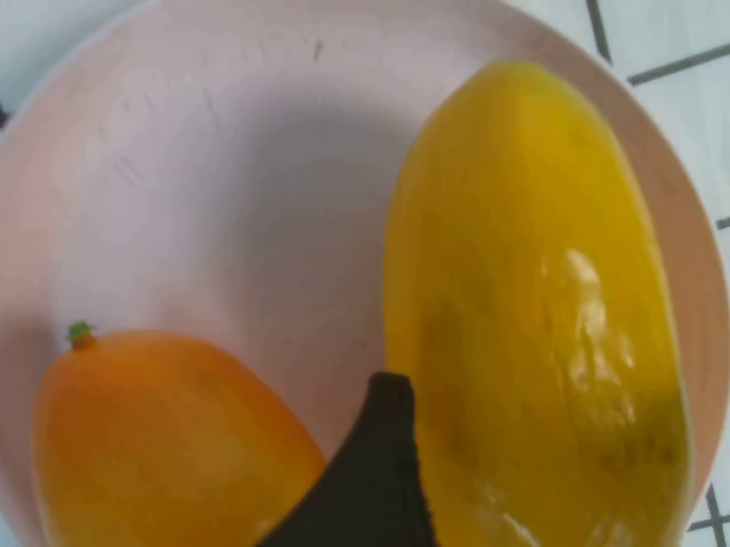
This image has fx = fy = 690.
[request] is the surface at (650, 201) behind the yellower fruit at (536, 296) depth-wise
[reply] yep
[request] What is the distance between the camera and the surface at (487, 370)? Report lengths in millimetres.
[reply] 107 mm
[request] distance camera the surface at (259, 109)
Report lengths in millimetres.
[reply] 174 mm
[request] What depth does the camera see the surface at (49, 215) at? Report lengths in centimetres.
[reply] 17.7 cm
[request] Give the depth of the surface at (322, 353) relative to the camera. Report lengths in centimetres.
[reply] 18.8 cm
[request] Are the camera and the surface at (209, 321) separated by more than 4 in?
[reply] yep
